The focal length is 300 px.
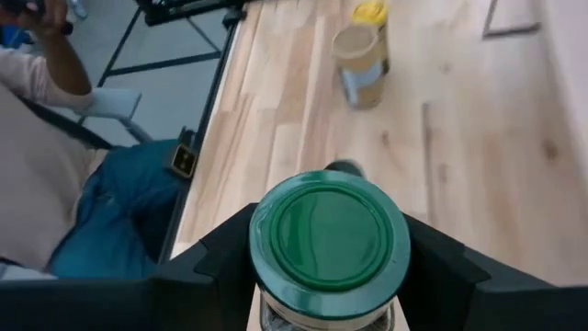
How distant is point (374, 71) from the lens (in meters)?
0.391

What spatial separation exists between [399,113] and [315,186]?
38.4 centimetres

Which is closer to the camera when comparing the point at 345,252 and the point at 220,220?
the point at 345,252

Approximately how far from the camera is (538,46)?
1.344 feet

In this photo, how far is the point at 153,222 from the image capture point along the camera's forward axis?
0.867 m

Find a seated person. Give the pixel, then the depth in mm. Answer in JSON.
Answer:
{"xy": [55, 138], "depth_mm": 809}

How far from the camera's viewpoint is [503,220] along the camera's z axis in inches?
13.09

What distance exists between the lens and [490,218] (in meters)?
0.338

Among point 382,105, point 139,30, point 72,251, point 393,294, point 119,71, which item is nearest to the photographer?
point 393,294

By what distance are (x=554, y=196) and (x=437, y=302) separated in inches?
14.23

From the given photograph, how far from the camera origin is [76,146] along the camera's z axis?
896mm

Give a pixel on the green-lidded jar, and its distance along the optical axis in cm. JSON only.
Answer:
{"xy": [329, 241], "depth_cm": 7.9}

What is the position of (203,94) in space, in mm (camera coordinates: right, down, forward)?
(-578, -469, 1880)

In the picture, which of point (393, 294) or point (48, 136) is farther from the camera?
point (48, 136)

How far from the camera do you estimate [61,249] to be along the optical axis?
743 millimetres

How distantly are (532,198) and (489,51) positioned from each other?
229 millimetres

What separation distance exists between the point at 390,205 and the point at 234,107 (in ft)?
1.638

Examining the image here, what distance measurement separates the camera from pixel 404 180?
38.9 cm

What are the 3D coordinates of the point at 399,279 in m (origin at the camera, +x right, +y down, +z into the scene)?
(0.026, 0.027, 0.073)
